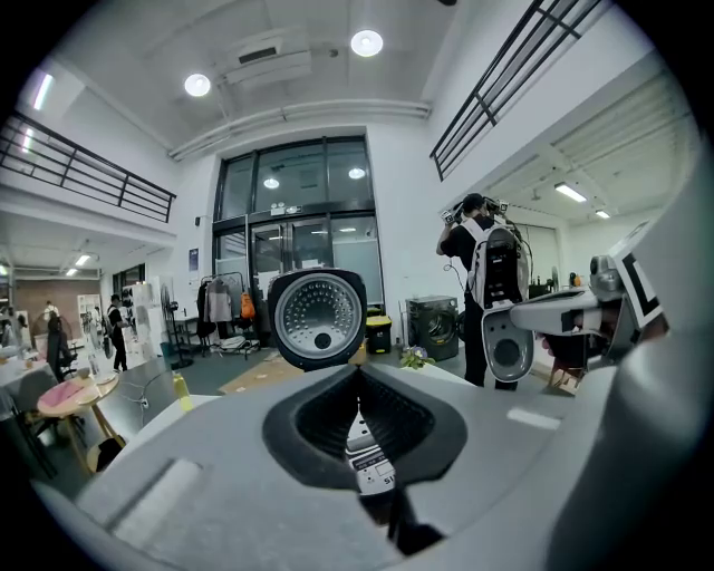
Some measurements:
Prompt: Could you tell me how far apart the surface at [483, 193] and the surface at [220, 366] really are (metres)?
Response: 5.40 m

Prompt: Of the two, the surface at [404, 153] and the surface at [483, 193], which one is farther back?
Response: the surface at [404, 153]

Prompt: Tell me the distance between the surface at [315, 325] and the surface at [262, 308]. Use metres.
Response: 3.13 m

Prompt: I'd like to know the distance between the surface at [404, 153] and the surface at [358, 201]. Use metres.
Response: 1.40 m

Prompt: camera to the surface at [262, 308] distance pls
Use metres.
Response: 3.03 m

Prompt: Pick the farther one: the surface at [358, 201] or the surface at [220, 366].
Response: the surface at [358, 201]

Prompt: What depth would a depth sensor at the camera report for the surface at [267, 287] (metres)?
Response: 3.03 m

